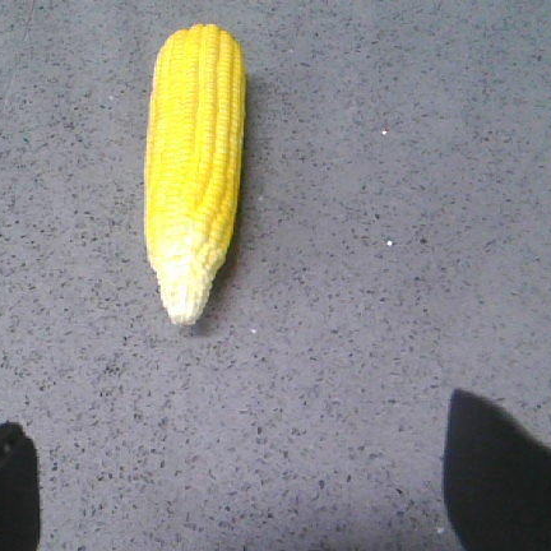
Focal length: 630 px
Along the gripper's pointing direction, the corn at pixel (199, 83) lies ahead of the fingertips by 0.244 metres.
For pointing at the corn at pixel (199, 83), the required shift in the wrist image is up.
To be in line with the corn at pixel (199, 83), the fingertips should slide 0.022 metres to the left.
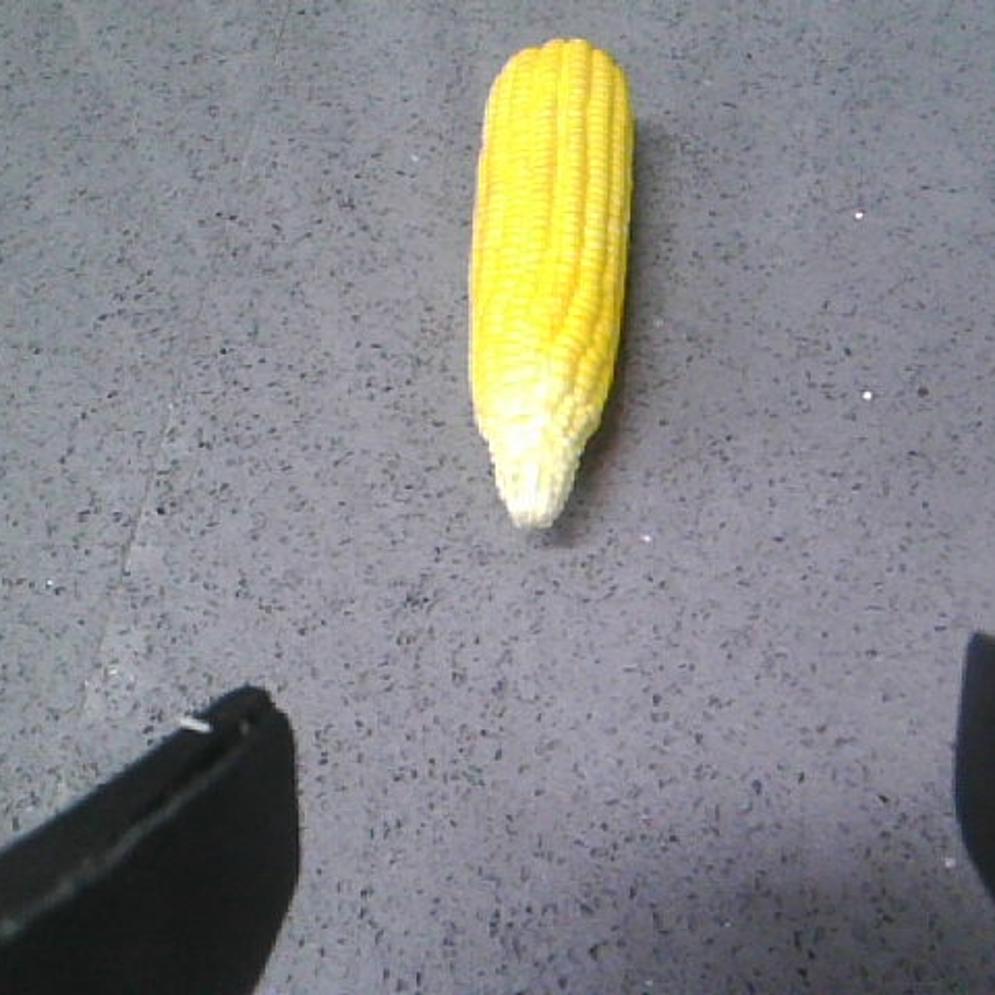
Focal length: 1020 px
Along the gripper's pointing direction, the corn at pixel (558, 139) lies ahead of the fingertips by 0.242 metres.
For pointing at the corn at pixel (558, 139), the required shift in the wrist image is up.
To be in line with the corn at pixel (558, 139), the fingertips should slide 0.022 metres to the left.
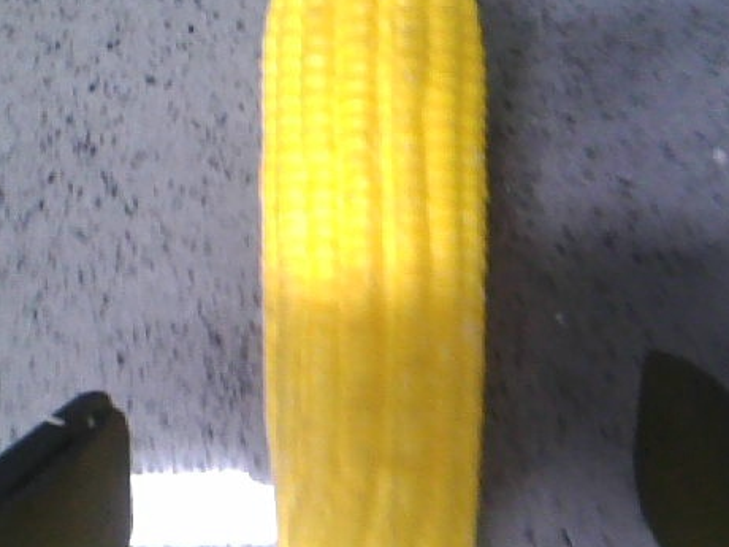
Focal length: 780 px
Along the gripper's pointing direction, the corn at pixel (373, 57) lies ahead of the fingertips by 0.065 metres.
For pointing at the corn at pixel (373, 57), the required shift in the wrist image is up.
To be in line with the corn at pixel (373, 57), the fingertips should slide 0.004 metres to the left.
